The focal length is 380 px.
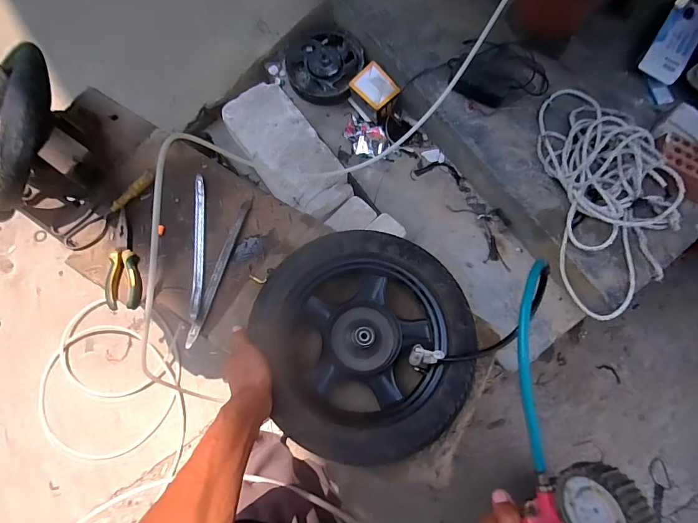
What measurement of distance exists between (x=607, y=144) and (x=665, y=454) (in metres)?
1.069

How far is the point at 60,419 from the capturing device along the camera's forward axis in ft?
4.353

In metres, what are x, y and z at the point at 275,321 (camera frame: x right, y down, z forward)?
(-0.115, 0.094, 0.589)

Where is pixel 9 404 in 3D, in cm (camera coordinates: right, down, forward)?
(-120.8, 50.8, 134.1)

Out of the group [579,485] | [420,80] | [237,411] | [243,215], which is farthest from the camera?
[420,80]

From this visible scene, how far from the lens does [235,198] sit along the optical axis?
2.468 feet

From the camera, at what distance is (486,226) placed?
1.201 metres

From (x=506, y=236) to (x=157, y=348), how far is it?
1.239 meters

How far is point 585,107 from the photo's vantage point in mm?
1161

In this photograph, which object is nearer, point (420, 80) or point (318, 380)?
point (318, 380)

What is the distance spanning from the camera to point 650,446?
1297mm

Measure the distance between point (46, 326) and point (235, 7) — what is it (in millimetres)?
1381

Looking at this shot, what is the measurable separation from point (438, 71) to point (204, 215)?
89.5 cm

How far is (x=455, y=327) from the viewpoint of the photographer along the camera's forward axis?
599mm

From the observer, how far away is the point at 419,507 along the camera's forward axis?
1303 millimetres

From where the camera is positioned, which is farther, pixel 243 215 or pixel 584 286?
pixel 584 286

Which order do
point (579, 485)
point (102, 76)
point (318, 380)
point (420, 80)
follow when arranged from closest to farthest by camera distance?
point (579, 485) → point (318, 380) → point (420, 80) → point (102, 76)

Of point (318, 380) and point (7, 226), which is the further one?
point (7, 226)

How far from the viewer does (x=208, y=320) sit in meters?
0.673

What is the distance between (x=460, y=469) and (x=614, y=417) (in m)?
0.565

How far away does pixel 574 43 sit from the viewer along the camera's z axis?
115.8cm

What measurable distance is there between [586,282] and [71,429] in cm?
175.7

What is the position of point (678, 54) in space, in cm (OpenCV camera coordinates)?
(100.8, -63.4, 115.4)
